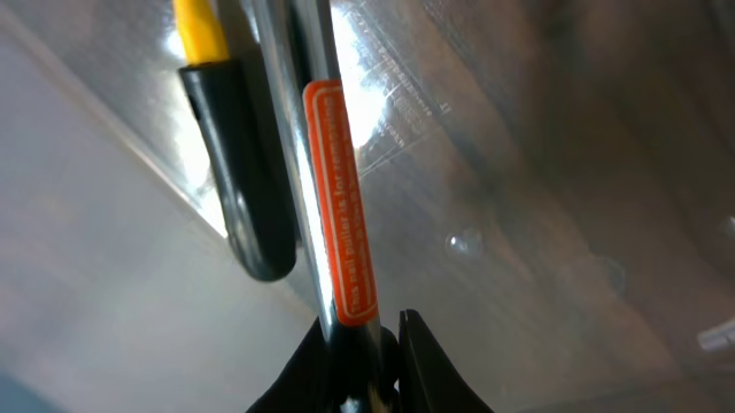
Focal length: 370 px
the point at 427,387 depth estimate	6 cm
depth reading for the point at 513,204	12 cm
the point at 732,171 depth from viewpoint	10 cm
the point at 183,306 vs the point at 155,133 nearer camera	the point at 155,133
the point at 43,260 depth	20 cm
